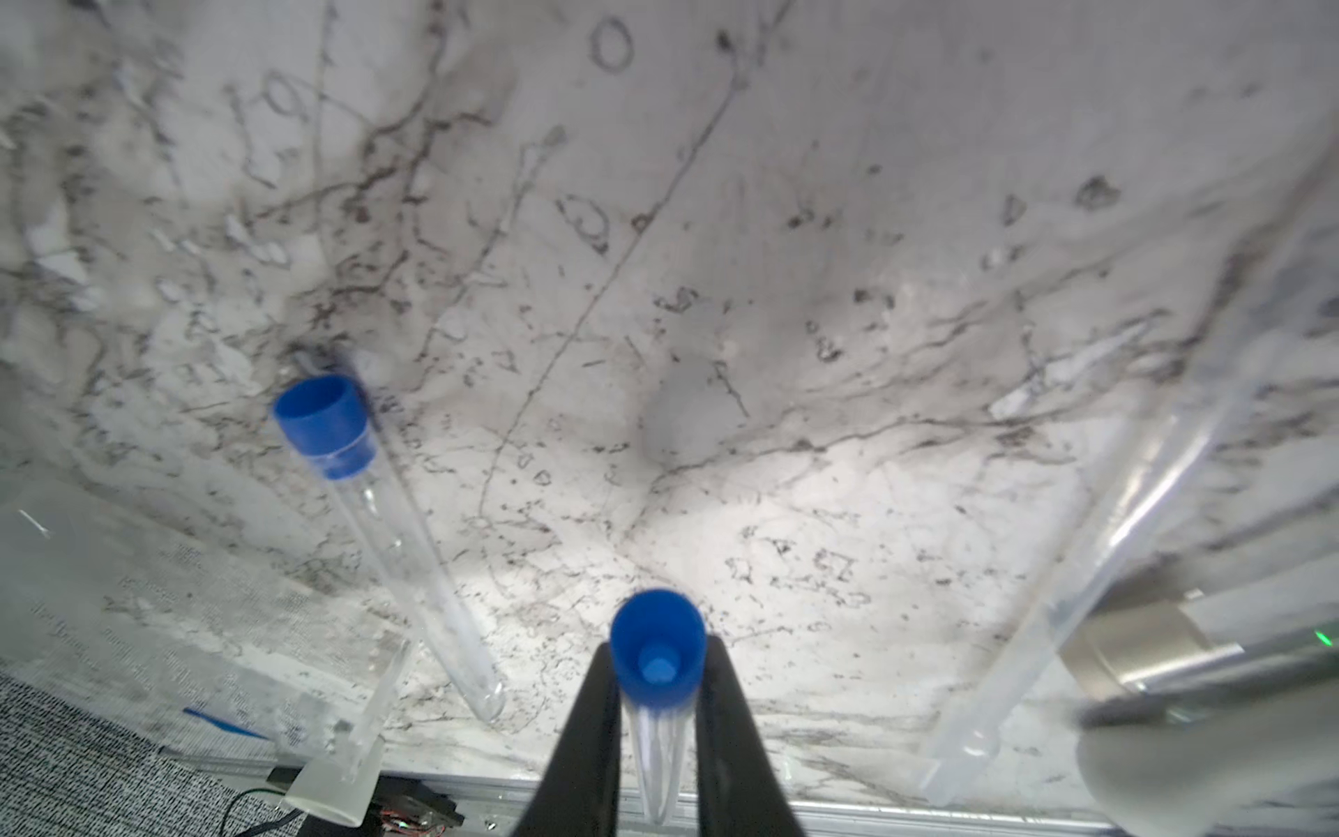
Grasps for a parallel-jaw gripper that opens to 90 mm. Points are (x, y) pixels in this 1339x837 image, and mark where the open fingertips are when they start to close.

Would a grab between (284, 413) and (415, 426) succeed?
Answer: Yes

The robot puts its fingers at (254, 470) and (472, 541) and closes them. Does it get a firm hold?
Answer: No

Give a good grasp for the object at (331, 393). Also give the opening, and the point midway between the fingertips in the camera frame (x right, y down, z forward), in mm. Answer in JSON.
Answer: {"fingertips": [[211, 369], [474, 459]], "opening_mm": 63, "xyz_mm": [-72, 3, 109]}

